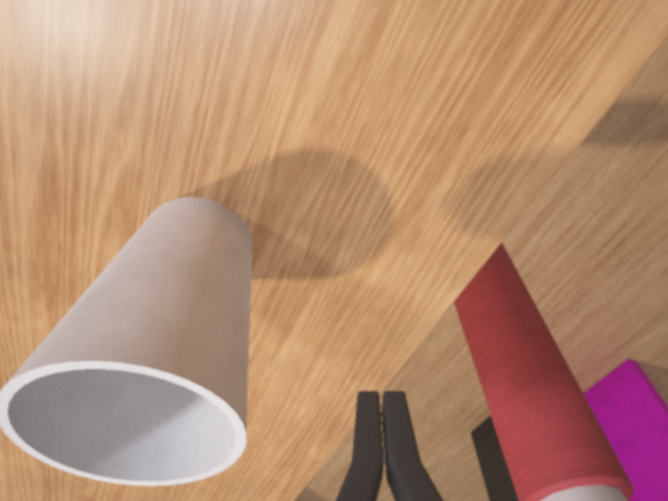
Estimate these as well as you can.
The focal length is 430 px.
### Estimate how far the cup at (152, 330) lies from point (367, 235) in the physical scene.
4.3 in.

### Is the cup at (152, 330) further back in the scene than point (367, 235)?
Nope.

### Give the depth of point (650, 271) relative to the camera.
51.8 in.

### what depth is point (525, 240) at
48.5 in.

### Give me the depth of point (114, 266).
5.8 in.

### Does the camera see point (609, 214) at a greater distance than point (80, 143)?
Yep.

